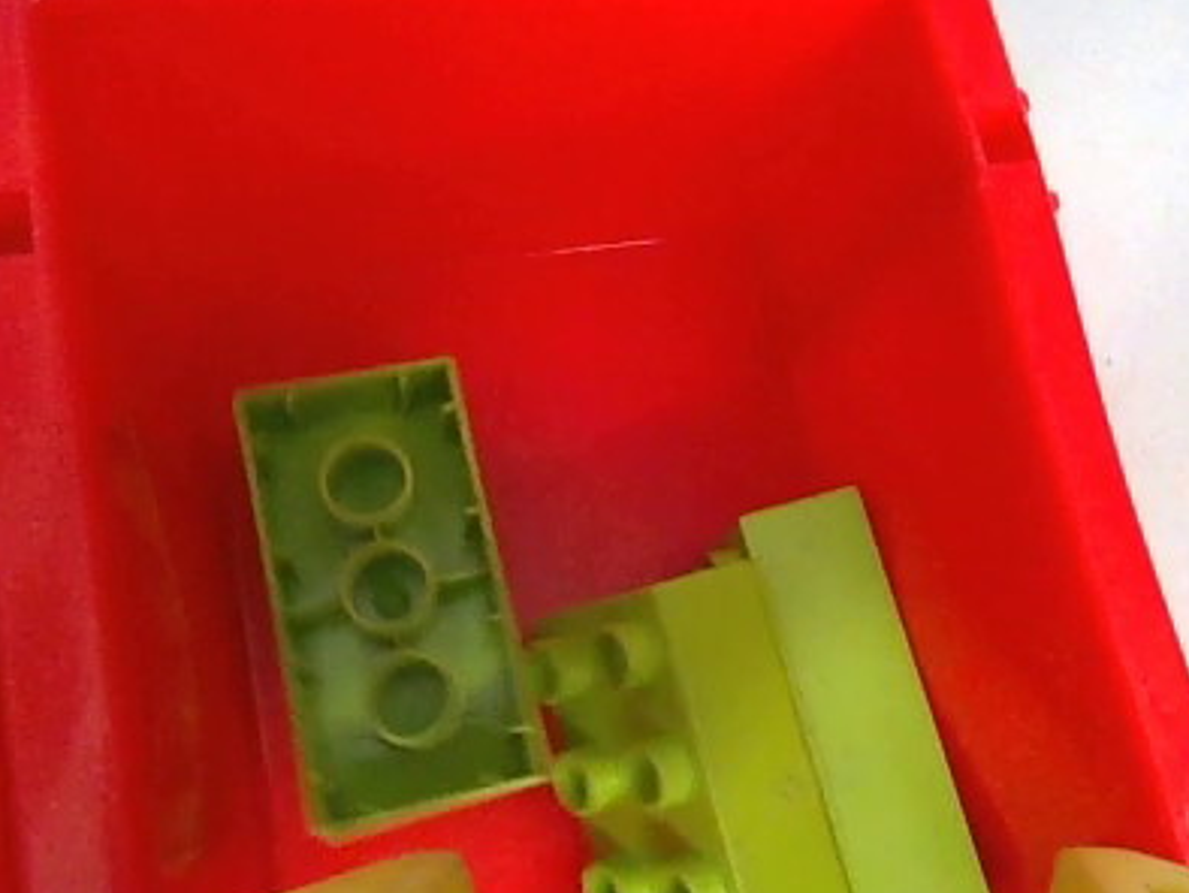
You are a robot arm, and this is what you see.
### Work out the camera-relative left/right, up/down and forward/back move that takes the lime green plastic brick near (381, 556) to the spot where the red tray near (695, 173) is. Measure in m.
Right 0.043 metres, up 0.059 metres, forward 0.023 metres

### Is the lime green plastic brick near (381, 556) thinner than 0.05 metres across? Return a boolean.
True

